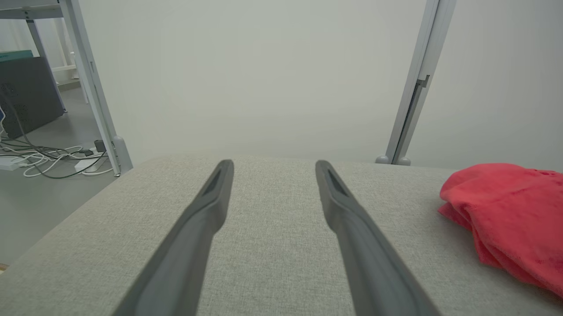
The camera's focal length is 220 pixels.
| depth to the garment located at x=510, y=211 | 0.197 meters |
| camera proximity pixel x=506, y=54 vs pixel x=282, y=262 | pixel x=282, y=262 |
| pixel x=512, y=207 range from camera | 0.198 meters |
| closer to camera (pixel x=509, y=258 vs pixel x=78, y=21) | pixel x=509, y=258 |
| point-to-point distance pixel x=78, y=21–the garment located at x=510, y=211 | 1.064 meters |
